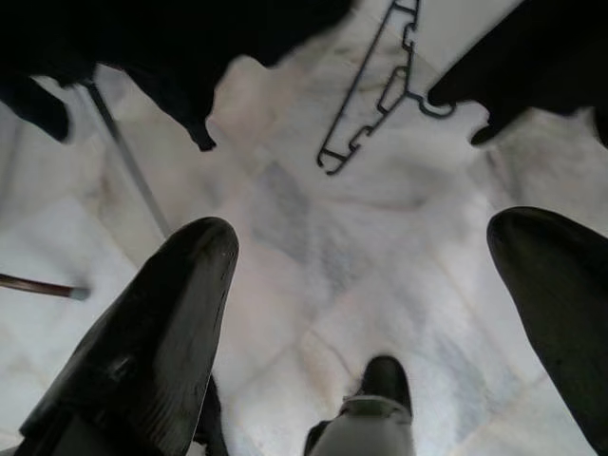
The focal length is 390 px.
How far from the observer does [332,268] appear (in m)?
0.653

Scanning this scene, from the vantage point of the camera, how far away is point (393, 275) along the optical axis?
2.068ft

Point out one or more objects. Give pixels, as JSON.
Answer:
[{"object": "empty black hanger", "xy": [374, 90]}]

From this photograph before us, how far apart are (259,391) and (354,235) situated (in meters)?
0.314

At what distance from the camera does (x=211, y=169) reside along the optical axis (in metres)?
0.723

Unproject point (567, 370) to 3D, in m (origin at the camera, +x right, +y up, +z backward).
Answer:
(0.053, -0.030, -0.076)

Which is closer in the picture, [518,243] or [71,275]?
[518,243]

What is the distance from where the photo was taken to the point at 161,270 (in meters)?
0.071

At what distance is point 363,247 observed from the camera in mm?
646

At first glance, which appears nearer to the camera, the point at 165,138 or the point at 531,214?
the point at 531,214

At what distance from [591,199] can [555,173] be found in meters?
0.065

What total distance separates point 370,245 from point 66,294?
0.573 metres

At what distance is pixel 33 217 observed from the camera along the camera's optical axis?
2.655 ft

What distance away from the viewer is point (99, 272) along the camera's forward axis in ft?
2.455

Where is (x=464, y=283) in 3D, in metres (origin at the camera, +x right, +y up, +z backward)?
(0.257, -0.097, -0.607)

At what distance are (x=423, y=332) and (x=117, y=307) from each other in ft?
2.005

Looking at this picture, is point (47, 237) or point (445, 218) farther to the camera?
point (47, 237)

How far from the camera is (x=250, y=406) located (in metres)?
0.649
